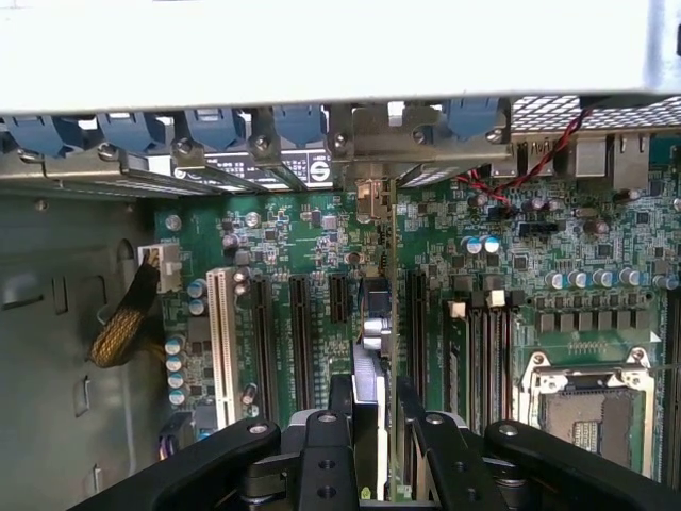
> Estimate the depth separation of the point at [581, 307] relative to the computer case located at [320, 53]. Give it in centimeters.
15.9
> I'd like the distance from the camera to the point at [78, 416]. Give it in centimeters.
16.3
> What depth would a depth sensor at the camera report for the motherboard located at [309, 238], in centimeters?
22.1
> What distance separates the point at [549, 194] from the camera, in centimeters?
21.9
